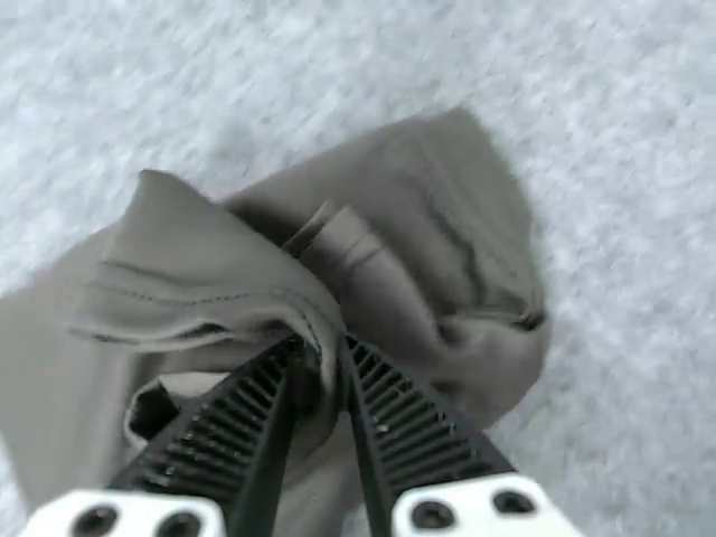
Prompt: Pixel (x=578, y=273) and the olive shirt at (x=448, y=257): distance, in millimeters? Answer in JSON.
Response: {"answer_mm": 52}

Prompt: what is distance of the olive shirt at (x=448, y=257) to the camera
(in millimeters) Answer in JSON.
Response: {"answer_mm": 181}

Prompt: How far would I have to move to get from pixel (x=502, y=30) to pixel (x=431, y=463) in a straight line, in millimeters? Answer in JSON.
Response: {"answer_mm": 182}

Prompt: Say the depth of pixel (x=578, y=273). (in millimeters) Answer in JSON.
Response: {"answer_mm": 191}

